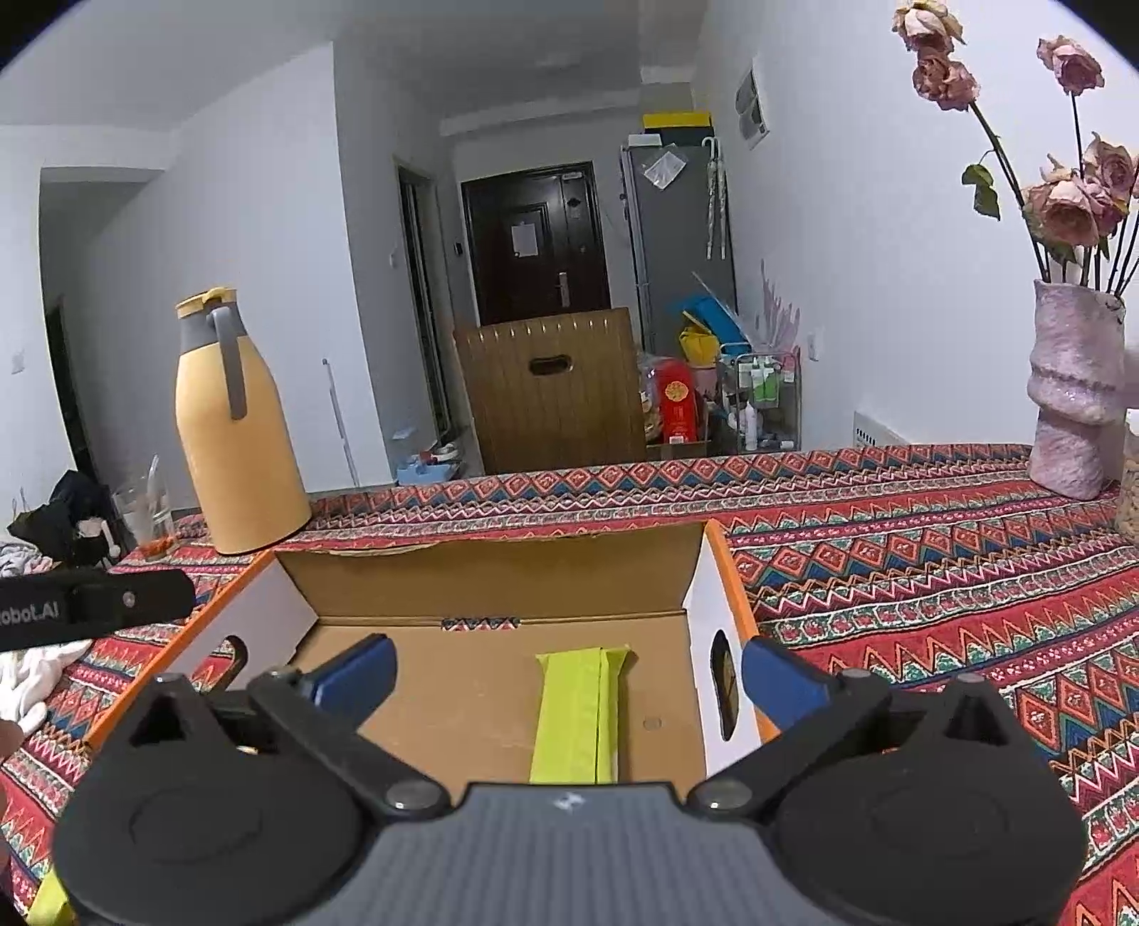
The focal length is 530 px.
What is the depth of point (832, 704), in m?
0.08
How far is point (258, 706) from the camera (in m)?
0.07
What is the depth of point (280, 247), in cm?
231.2
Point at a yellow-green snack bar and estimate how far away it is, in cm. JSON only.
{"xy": [574, 719], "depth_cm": 24.9}
